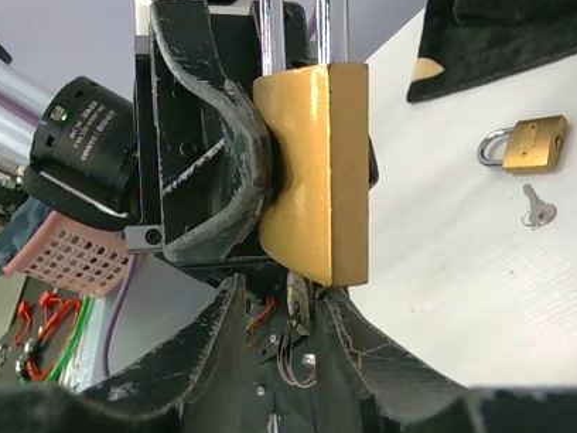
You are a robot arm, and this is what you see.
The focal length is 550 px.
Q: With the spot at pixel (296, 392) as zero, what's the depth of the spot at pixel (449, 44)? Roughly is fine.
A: roughly 3 in
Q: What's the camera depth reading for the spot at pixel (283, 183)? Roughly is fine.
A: roughly 5 in
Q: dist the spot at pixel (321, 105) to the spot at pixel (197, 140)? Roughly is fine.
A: roughly 4 in
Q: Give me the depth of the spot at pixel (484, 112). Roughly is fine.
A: roughly 21 in
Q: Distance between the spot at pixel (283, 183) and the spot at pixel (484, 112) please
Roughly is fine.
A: roughly 18 in
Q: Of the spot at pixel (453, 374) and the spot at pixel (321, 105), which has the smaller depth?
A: the spot at pixel (321, 105)
